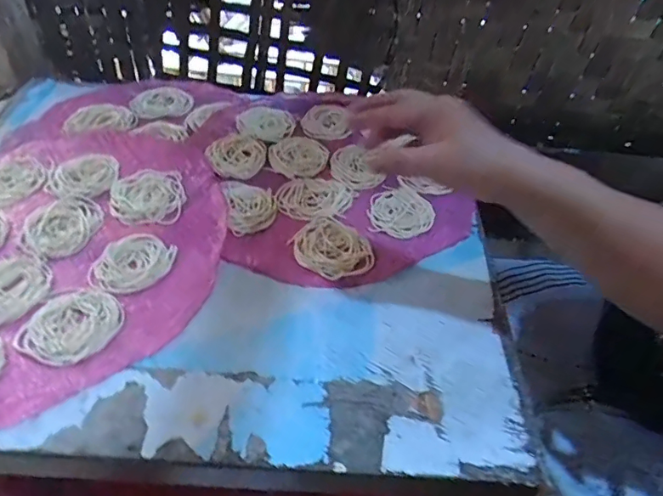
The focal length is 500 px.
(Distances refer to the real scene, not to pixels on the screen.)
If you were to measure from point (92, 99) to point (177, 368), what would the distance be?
45.6cm

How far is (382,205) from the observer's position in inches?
21.70

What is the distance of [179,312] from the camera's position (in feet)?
1.43

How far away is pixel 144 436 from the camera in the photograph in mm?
355

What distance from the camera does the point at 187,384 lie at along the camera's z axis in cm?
38.9

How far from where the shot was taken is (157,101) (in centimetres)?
67.6

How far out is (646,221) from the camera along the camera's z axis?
35.6 cm

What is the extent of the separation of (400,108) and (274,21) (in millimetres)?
477

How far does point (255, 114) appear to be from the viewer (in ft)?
2.20

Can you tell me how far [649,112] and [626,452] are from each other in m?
0.52

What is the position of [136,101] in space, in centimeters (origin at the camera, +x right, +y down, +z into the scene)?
(-26.2, -19.7, 67.4)

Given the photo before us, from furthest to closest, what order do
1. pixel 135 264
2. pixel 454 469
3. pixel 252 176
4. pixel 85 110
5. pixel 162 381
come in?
pixel 85 110 → pixel 252 176 → pixel 135 264 → pixel 162 381 → pixel 454 469

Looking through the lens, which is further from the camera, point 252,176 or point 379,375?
point 252,176

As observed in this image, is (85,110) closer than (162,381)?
No

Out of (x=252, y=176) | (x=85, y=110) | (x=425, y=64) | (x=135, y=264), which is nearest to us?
(x=135, y=264)

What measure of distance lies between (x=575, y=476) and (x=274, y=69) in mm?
717

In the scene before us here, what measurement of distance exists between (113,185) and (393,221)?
0.996 feet

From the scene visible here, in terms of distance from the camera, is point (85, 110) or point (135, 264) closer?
point (135, 264)

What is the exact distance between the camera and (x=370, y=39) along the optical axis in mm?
802

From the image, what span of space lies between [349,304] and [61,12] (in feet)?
2.54

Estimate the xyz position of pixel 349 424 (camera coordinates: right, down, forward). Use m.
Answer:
(0.014, 0.130, 0.371)

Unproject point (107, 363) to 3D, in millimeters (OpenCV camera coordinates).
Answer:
(-176, 91, 395)

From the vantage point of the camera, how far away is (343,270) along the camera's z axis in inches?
18.86
